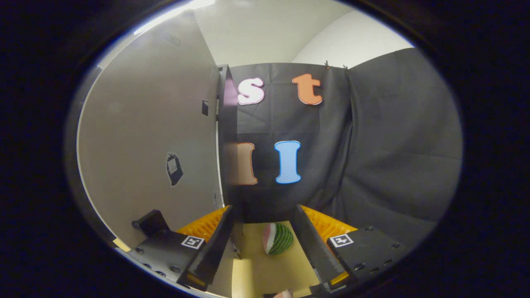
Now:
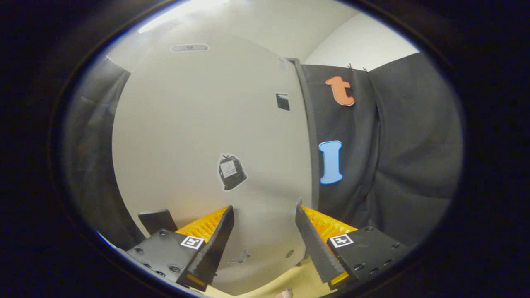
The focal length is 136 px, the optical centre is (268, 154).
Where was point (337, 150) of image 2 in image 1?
[295, 150]
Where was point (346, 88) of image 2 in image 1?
[314, 87]
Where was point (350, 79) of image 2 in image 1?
[322, 77]
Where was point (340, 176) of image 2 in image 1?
[298, 177]
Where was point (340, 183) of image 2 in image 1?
[297, 184]
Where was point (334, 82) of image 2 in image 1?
[301, 80]
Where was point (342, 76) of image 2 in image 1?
[313, 74]
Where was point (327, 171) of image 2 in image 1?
[283, 170]
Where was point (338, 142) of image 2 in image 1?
[297, 142]
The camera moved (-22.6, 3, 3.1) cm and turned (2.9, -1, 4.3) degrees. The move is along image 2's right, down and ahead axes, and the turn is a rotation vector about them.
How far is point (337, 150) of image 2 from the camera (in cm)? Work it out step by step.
In image 1: (295, 150)
Lens distortion: too large to triangulate
Depth by eye ≈ 70.1 cm
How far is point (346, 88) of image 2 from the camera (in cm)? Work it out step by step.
In image 1: (314, 87)
Lens distortion: too large to triangulate
Depth by eye ≈ 61.6 cm
